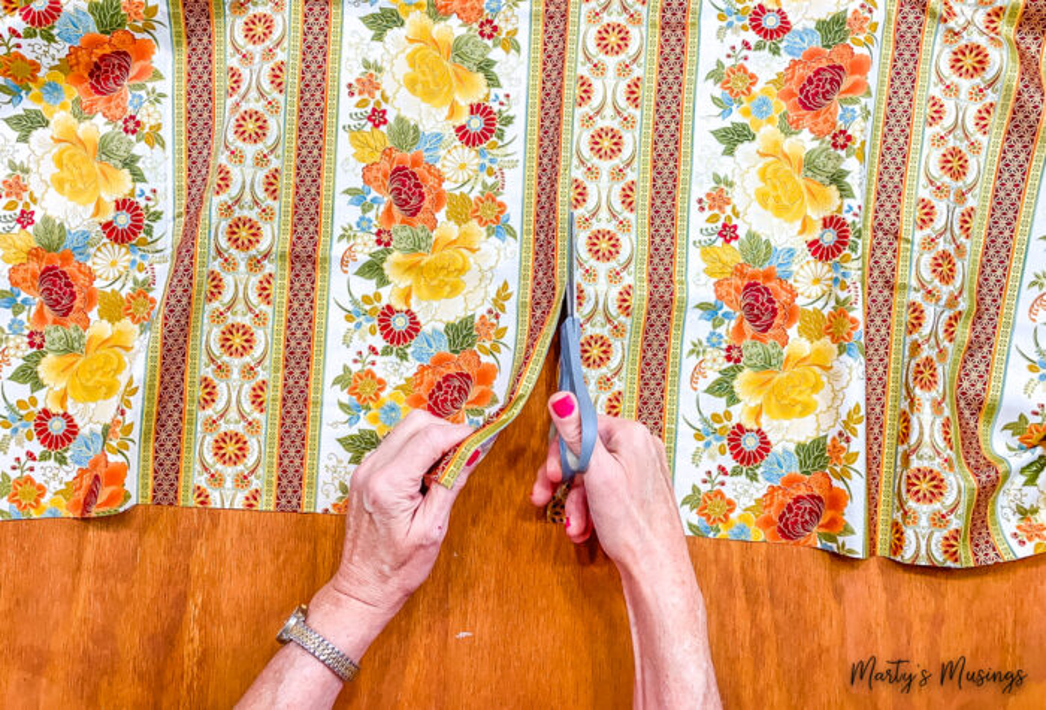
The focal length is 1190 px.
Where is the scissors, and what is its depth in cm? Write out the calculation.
Position in the image: (574, 375)
Edges: (571, 214), (571, 480)
Apparent span = 480 - 214 = 266 px
Actual span ≈ 17.6 cm
Distance = focal length * actual span / apparent span = 1190 * 17.6 / 266 = 78.7 cm
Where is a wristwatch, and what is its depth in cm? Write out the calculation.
Position in the image: (317, 644)
Edges: (287, 621), (354, 676)
Apparent span = sqrt((354 - 287)^2 + (676 - 621)^2) = 87 px
Actual span ≈ 5.6 cm
Distance = focal length * actual span / apparent span = 1190 * 5.6 / 87 = 76.6 cm
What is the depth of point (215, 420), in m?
0.82
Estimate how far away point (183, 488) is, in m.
0.82
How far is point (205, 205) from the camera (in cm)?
83.1
